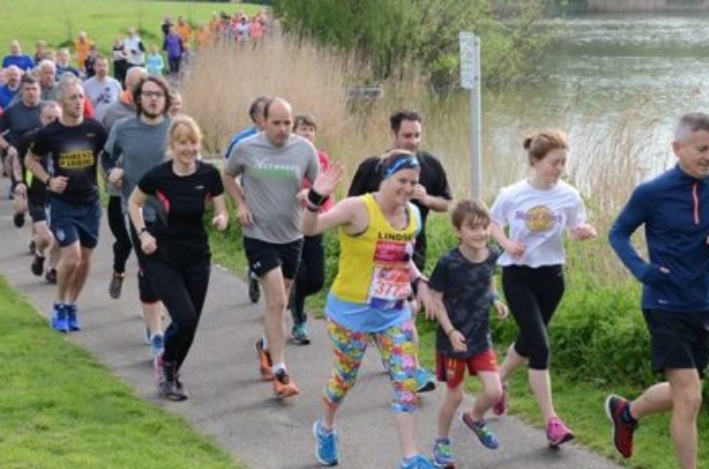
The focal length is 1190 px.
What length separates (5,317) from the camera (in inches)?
384

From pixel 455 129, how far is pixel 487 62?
639 inches

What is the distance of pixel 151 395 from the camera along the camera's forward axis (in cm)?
790

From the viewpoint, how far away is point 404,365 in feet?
20.2

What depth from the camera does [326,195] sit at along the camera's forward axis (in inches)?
232

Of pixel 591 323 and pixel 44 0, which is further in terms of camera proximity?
pixel 44 0

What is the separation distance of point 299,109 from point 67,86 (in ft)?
29.2

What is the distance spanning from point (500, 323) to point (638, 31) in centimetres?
4375

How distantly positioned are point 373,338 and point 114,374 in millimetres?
2775

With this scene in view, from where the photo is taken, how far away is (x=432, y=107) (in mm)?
21902

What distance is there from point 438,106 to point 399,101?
9.06ft

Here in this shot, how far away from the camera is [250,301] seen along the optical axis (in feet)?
35.3

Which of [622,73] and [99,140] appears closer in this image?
[99,140]

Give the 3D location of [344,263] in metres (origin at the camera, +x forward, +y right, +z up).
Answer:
(6.28, -0.05, -0.15)

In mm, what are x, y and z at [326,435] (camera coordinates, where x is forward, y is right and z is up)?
(6568, -152, -1110)

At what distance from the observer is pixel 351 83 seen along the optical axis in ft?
69.5

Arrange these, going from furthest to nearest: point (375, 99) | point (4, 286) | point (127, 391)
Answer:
1. point (375, 99)
2. point (4, 286)
3. point (127, 391)

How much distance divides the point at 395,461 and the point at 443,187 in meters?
2.14

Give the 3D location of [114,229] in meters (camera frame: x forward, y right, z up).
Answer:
(10.00, -2.00, 0.04)

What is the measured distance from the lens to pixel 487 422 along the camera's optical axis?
731 cm

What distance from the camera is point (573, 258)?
32.6ft

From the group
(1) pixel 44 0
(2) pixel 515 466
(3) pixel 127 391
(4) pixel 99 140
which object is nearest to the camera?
(2) pixel 515 466

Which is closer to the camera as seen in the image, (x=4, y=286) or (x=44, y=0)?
(x=4, y=286)
